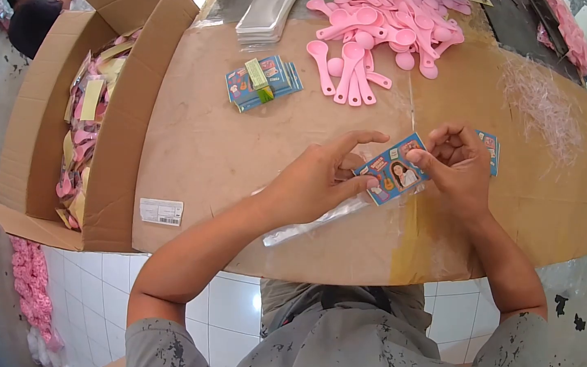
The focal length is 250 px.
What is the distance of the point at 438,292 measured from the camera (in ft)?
3.421

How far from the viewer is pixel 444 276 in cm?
31.5

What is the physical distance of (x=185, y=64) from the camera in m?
0.422

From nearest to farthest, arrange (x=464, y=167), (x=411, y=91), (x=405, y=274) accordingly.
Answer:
1. (x=464, y=167)
2. (x=405, y=274)
3. (x=411, y=91)

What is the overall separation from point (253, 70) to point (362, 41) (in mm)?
186

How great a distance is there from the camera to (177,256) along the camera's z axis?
0.281 metres

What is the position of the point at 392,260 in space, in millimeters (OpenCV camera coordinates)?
(136, 110, 322)

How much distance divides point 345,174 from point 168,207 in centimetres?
28.2

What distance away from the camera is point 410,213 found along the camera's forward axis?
1.085 feet

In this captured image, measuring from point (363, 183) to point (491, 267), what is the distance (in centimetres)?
24.1

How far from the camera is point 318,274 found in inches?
13.21

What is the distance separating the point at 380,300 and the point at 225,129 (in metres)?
0.415

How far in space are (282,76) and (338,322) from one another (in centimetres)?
39.7

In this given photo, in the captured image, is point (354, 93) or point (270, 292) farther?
point (270, 292)

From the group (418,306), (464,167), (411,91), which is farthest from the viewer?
(418,306)

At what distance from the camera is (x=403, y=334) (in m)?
0.353

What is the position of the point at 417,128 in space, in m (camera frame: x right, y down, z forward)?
(0.190, -0.085, 0.348)

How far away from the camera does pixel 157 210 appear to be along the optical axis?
14.71 inches

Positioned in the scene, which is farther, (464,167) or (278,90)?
(278,90)

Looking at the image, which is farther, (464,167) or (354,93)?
(354,93)

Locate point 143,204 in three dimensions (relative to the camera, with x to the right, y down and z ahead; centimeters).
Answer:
(-26.2, 3.7, 37.9)

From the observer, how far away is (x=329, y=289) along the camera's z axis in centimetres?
43.7

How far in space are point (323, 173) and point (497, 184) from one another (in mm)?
318
